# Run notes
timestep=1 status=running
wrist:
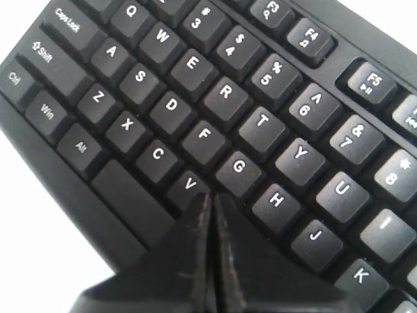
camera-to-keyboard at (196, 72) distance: 13 cm
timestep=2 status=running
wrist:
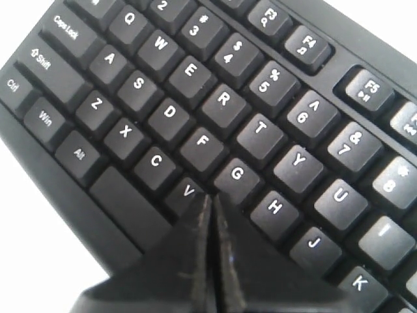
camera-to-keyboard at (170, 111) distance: 13 cm
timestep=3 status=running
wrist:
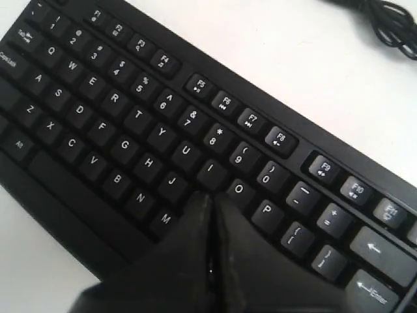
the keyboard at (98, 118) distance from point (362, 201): 16 cm
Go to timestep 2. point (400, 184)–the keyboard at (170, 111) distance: 9 cm
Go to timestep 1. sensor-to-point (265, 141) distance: 12 cm
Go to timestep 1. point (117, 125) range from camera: 14 cm
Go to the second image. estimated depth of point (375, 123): 12 cm
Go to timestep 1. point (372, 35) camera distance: 12 cm
